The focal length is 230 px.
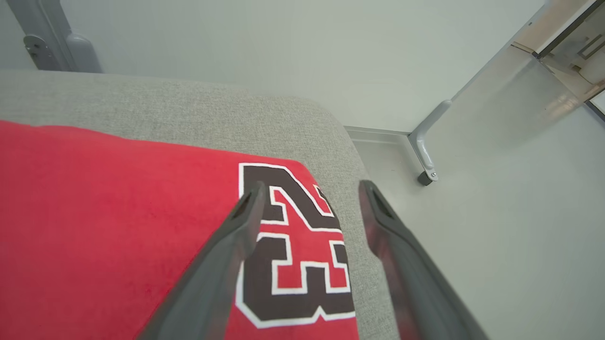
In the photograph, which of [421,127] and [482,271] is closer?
[482,271]

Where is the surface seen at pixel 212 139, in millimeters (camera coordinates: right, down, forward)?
(-87, -28, 226)

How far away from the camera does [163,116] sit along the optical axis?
22.3cm

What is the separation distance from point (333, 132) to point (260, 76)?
34.7 cm

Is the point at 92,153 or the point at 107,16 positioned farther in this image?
the point at 107,16

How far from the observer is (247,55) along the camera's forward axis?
20.58 inches

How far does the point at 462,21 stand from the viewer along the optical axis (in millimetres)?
569

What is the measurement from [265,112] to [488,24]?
688mm

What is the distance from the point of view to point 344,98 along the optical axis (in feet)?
2.29

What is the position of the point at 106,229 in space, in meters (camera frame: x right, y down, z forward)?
(-0.091, 0.029, 0.105)

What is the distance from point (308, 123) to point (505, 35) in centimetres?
72.2

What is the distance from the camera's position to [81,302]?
8.5 centimetres

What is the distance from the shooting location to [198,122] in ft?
0.77

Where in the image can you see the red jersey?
[118,213]

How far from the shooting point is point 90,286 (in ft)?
0.29

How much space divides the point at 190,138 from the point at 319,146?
142 millimetres

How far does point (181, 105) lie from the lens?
0.794 ft

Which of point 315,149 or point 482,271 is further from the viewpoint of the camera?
point 482,271
